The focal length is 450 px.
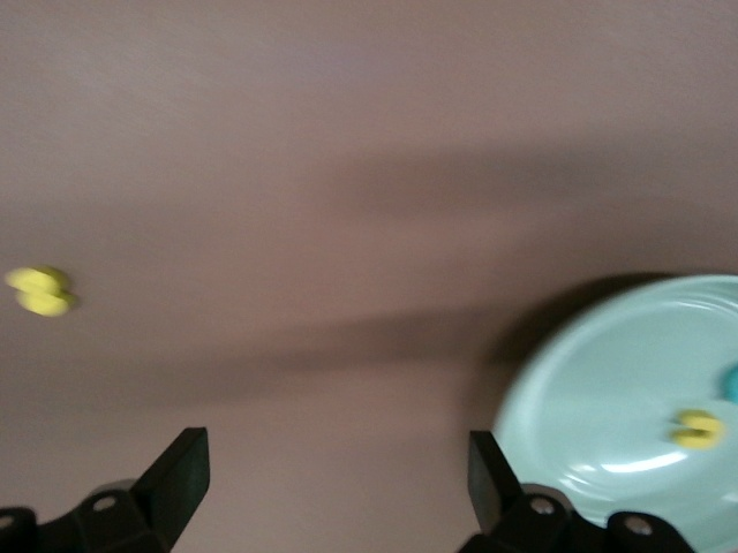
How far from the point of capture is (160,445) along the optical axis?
271mm

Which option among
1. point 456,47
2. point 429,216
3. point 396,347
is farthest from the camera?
point 396,347

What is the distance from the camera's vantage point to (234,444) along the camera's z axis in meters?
0.272

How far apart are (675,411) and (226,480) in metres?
0.279

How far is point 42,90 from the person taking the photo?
0.202 meters

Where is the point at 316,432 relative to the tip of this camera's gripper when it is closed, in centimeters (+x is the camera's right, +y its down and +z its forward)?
(-2.3, 3.4, 10.6)

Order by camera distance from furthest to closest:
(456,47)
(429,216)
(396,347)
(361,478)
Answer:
(361,478)
(396,347)
(429,216)
(456,47)

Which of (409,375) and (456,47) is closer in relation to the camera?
(456,47)

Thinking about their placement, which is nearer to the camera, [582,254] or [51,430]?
[582,254]

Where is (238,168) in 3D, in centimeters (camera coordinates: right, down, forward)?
(-6.5, -5.3, 21.6)

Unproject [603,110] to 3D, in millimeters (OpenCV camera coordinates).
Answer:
(109, -80, 209)

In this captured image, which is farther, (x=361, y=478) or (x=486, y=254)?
(x=361, y=478)

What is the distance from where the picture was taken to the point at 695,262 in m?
0.236

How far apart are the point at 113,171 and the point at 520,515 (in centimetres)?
22.3

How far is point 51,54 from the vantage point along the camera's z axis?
0.197m

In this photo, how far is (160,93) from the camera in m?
0.203

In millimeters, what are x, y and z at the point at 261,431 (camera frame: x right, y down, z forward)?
(-67, 93, 269)

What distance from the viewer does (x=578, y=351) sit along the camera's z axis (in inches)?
9.82

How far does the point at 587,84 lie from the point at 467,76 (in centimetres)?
5.6

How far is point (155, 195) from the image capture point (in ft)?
0.719

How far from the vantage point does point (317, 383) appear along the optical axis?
25.8cm

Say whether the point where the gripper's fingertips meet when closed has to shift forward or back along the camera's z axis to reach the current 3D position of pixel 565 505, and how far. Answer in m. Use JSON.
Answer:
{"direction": "back", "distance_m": 0.059}

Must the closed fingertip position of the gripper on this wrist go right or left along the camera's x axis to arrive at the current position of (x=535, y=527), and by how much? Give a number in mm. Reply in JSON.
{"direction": "right", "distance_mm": 47}

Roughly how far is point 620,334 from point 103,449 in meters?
0.313

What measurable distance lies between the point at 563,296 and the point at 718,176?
0.095 meters

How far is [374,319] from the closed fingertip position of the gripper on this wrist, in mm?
90

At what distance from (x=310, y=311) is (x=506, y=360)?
11.4 cm
